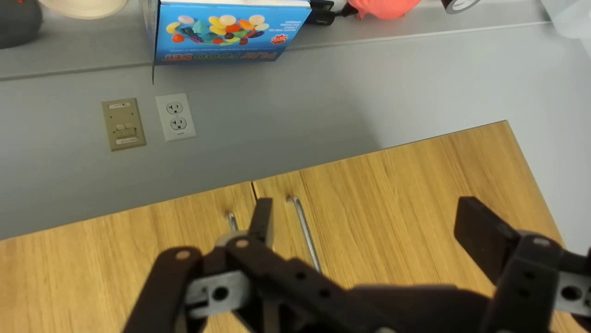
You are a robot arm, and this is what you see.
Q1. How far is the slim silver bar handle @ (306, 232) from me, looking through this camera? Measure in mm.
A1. 410 mm

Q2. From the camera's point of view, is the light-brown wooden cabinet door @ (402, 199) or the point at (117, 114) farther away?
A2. the point at (117, 114)

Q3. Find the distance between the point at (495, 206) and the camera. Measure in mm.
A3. 510 mm

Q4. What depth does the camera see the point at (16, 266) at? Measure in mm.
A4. 327 mm

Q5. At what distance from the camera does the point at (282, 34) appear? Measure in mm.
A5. 687 mm

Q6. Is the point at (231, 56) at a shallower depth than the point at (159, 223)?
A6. no

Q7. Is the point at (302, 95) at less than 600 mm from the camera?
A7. no

